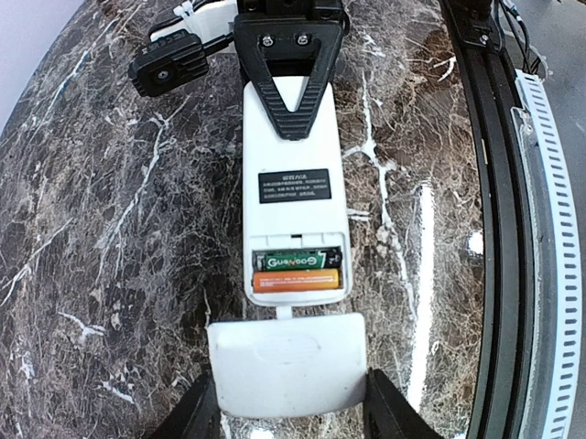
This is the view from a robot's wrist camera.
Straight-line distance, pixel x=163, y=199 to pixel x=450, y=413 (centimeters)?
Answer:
32.7 cm.
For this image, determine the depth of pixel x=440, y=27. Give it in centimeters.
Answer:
32.8 cm.
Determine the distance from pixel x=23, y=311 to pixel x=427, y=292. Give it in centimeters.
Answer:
43.4 cm.
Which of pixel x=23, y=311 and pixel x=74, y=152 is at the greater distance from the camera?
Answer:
Pixel x=74, y=152.
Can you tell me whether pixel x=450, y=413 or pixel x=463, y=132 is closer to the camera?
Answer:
Pixel x=450, y=413.
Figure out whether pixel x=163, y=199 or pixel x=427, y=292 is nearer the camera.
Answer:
Pixel x=427, y=292.
